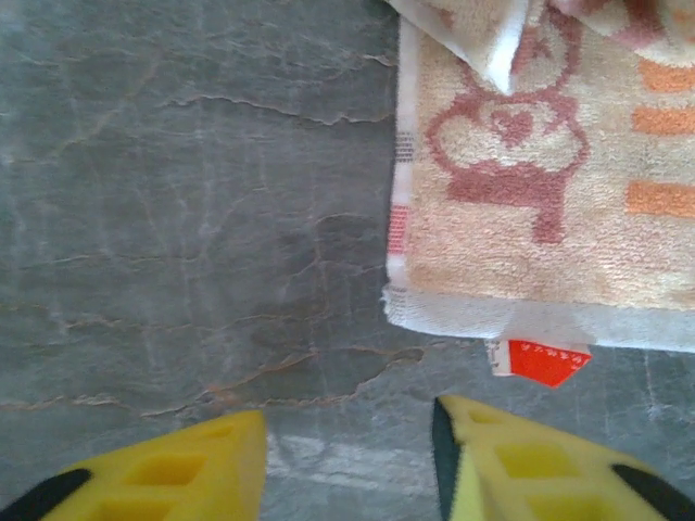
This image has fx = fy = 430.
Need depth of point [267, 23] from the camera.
About 14.2 cm
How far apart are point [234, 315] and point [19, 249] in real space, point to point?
About 7.5 cm
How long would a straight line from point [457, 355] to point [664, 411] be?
About 7.5 cm
